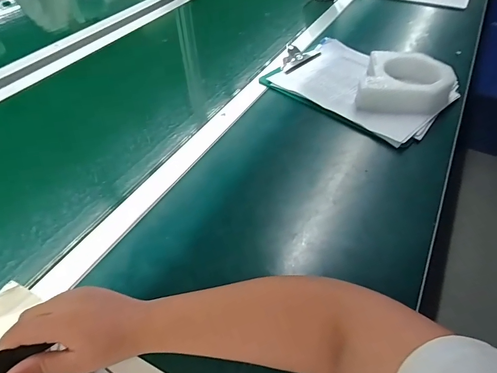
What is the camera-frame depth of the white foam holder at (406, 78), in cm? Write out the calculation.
Edge pixels: (360, 80), (456, 84)
Real size parallel to the image plane: about 17.3 cm
Size in the image = sqrt((456 - 360)^2 + (84 - 80)^2) = 96 px
Focal length: about 330 px
Depth = focal length * real size / size in the image = 330 * 17.3 / 96 = 59.5 cm
